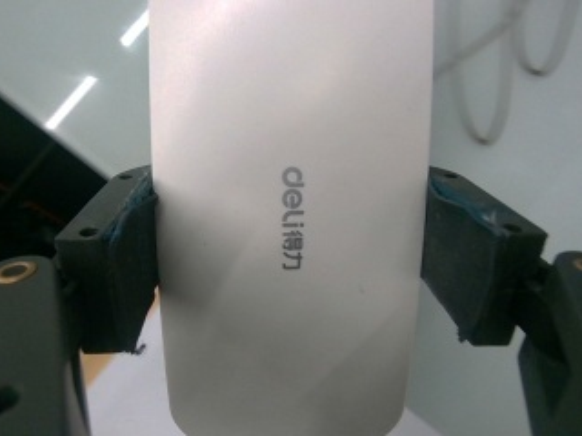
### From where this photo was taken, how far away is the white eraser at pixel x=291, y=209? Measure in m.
around 0.097 m

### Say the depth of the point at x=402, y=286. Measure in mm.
around 102 mm

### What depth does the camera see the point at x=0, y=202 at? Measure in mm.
around 922 mm

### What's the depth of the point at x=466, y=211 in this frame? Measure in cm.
around 8.4 cm

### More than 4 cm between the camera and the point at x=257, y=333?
yep

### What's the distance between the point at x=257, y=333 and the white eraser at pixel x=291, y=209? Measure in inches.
around 1.3 in

